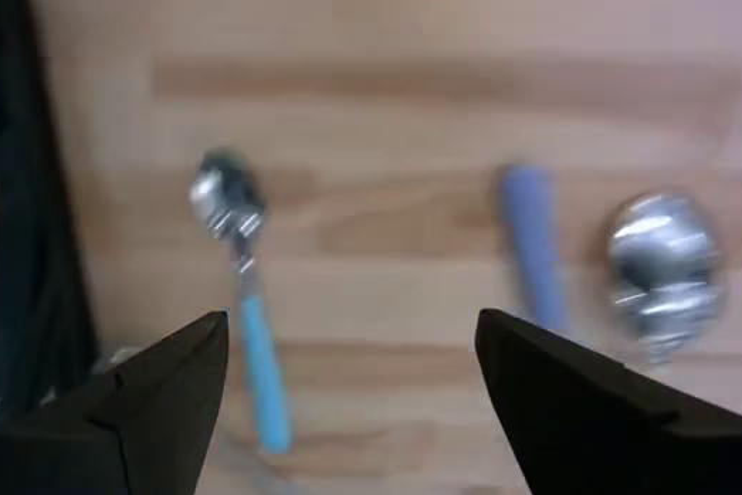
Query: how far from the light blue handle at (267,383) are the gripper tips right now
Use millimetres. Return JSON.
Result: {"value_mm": 140}
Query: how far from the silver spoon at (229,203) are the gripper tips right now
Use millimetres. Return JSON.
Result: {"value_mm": 114}
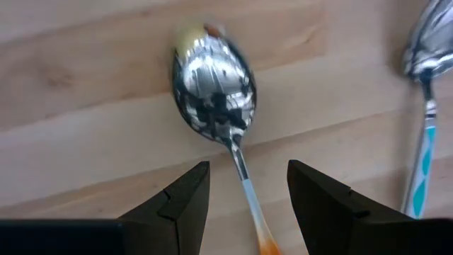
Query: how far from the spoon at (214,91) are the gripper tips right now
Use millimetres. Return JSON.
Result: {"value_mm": 43}
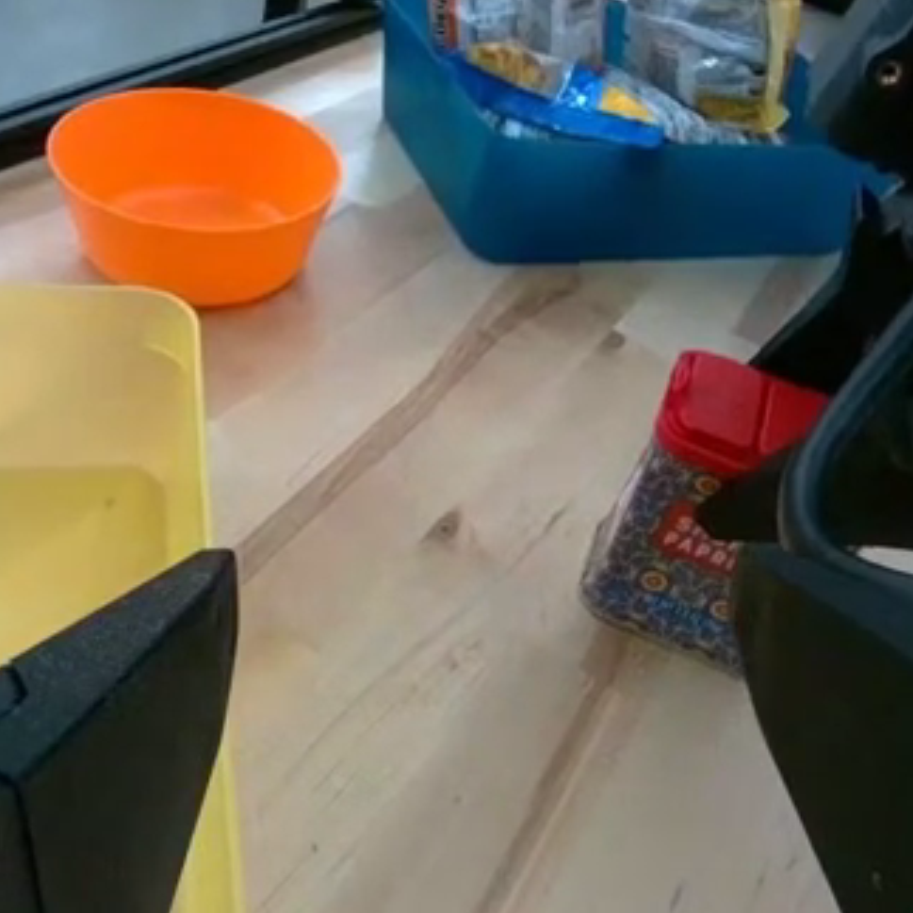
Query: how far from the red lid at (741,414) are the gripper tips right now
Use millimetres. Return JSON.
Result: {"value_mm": 170}
